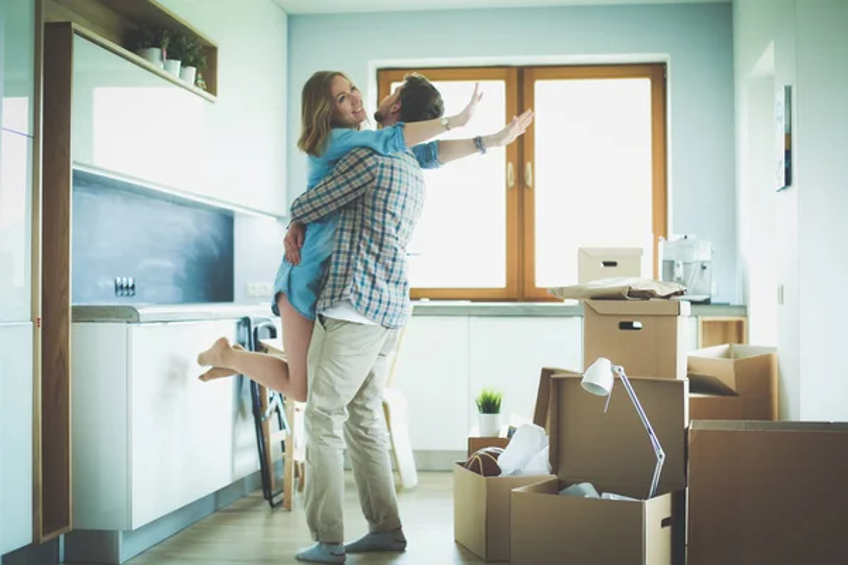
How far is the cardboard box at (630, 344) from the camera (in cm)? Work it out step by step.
Endpoints: (582, 339), (687, 339)
Actual size ≈ 31.5 cm
Size in pixels = 687 - 582 = 105 px
Focal length ≈ 910 px
Distance = focal length × actual size / size in pixels = 910 × 31.5 / 105 = 273.0 cm
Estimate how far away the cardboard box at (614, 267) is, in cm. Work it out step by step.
Endpoints: (577, 265), (642, 265)
Actual size ≈ 30.8 cm
Size in pixels = 642 - 577 = 65 px
Distance = focal length × actual size / size in pixels = 910 × 30.8 / 65 = 431.2 cm
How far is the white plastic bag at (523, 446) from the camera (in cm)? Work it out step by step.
Endpoints: (544, 429), (500, 475)
Actual size ≈ 20.6 cm
Size in pixels = √((544 - 500)² + (475 - 429)²) = 64 px
Distance = focal length × actual size / size in pixels = 910 × 20.6 / 64 = 292.9 cm
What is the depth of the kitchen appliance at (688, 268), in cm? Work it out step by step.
Endpoints: (686, 234), (686, 299)
Actual size ≈ 31.8 cm
Size in pixels = 299 - 234 = 65 px
Distance = focal length × actual size / size in pixels = 910 × 31.8 / 65 = 445.2 cm
